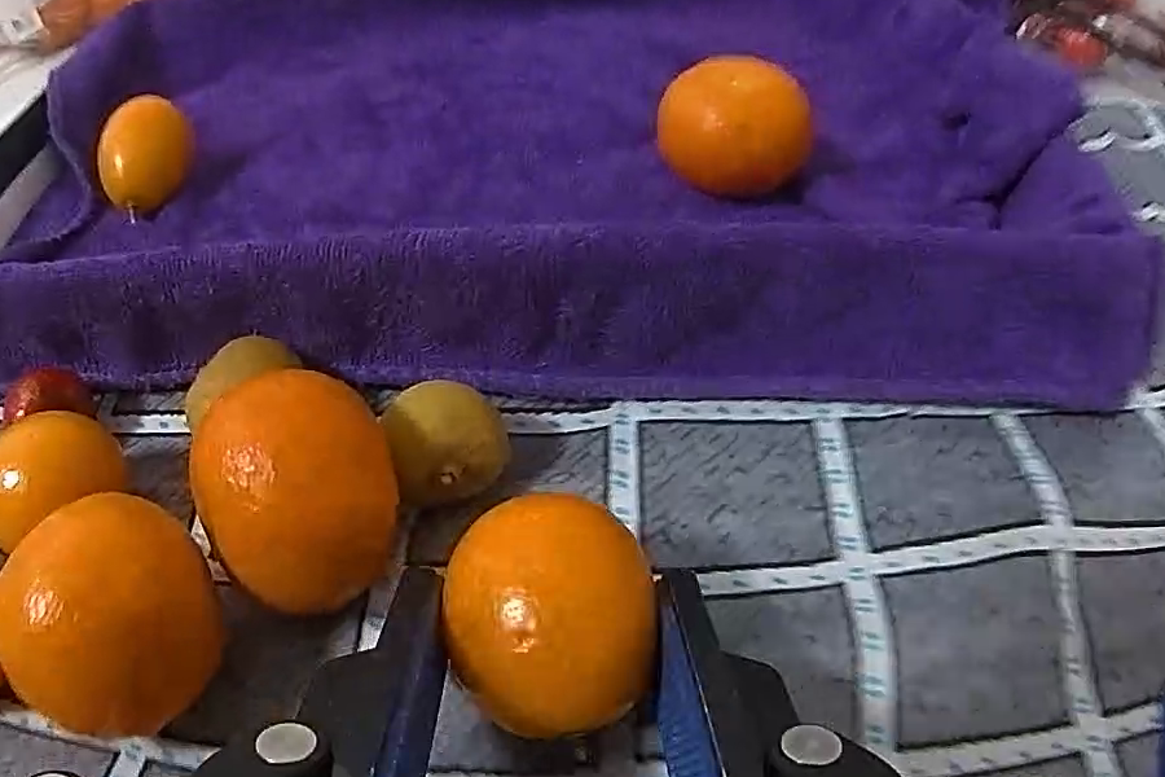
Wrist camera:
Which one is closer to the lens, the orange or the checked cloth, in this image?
orange

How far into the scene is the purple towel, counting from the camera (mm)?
145

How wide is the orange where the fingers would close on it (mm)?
29

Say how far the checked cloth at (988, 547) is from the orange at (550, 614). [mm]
86

